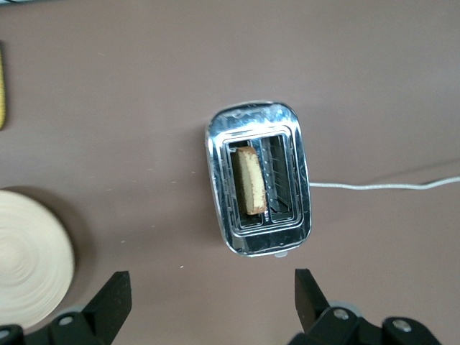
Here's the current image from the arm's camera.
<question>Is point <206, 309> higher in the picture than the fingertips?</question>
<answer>no</answer>
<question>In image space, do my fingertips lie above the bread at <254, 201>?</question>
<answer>no</answer>
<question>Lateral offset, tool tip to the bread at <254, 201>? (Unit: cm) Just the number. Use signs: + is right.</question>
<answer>4.6</answer>
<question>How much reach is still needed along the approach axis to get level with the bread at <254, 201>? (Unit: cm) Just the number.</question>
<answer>23.7</answer>
